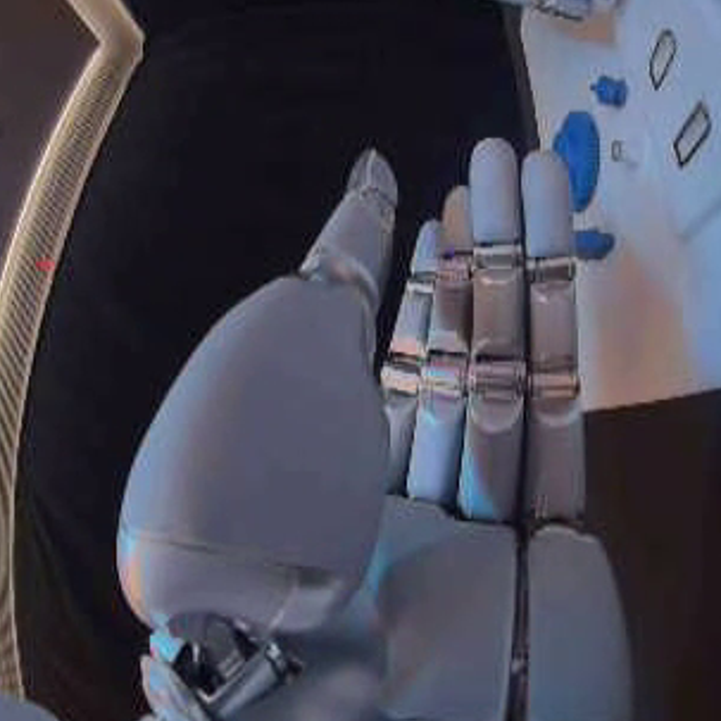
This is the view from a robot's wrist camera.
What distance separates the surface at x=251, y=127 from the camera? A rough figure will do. Depth: 28 inches.
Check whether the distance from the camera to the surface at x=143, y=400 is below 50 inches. Yep.
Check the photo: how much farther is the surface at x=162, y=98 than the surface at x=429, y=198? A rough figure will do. Depth difference is 9 inches.
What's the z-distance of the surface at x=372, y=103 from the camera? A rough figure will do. That's 26 inches.
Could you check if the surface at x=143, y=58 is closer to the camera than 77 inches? Yep.
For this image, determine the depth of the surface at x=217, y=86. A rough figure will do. Roughly 31 inches from the viewpoint.
